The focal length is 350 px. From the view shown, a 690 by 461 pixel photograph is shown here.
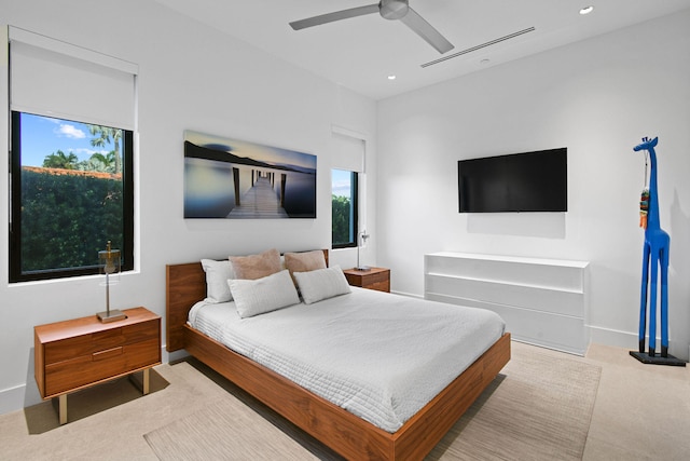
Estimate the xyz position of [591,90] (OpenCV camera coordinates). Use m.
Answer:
(2.49, -1.42, 3.55)

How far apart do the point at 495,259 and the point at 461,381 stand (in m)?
2.11

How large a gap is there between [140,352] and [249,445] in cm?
108

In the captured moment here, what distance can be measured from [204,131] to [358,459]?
291 centimetres

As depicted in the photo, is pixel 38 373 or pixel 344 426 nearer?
pixel 344 426

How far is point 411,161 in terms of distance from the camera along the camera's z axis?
16.4 ft

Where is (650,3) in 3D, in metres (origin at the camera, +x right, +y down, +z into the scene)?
(2.59, -1.92, 2.98)

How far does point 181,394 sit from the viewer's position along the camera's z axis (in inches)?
99.0

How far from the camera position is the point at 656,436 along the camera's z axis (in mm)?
2037

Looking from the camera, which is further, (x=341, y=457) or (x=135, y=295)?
(x=135, y=295)

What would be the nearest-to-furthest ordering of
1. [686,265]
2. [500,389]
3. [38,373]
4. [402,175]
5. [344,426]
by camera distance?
[344,426], [38,373], [500,389], [686,265], [402,175]

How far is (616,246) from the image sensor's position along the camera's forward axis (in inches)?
135

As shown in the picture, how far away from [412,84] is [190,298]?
3.78m

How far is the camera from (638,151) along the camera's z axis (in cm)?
330

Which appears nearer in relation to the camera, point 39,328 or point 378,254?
point 39,328

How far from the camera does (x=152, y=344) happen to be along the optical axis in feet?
8.22

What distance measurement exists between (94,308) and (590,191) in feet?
15.0

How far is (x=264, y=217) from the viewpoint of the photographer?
3768mm

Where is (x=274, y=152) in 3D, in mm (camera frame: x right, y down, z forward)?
(-771, -848, 3840)

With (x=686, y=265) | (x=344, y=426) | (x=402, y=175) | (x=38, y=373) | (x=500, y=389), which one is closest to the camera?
(x=344, y=426)

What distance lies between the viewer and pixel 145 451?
1.91 meters

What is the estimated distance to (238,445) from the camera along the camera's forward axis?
1.96 m

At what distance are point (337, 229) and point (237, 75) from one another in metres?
2.35
